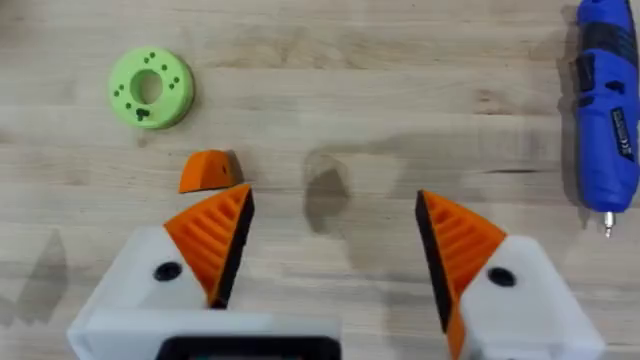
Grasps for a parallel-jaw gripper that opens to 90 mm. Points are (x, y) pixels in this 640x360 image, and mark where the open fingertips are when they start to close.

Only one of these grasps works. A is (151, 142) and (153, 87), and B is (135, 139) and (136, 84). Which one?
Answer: A

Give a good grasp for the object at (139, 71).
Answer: [[137, 135], [154, 89]]

